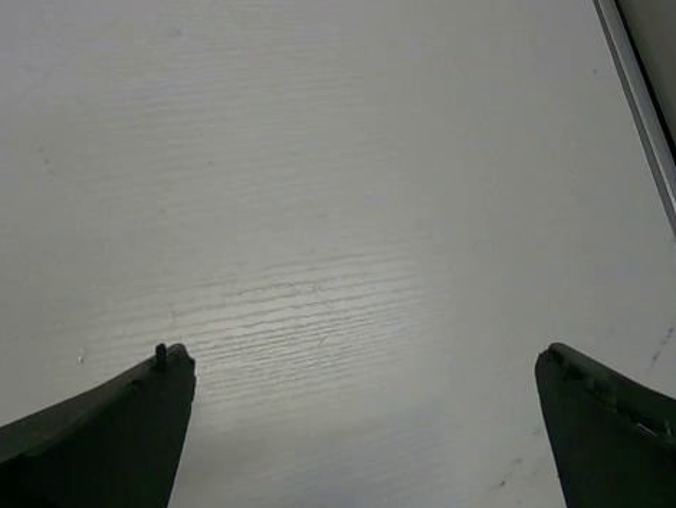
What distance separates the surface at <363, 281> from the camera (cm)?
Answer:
about 24.4 cm
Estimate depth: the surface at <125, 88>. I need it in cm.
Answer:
about 24.1 cm
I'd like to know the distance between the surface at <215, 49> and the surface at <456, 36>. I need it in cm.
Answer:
about 12.8 cm
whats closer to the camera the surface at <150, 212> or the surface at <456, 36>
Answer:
the surface at <150, 212>
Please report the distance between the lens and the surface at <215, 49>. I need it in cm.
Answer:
about 25.7 cm
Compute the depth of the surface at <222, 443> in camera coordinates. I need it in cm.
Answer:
about 21.1 cm
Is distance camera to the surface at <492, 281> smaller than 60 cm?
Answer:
yes
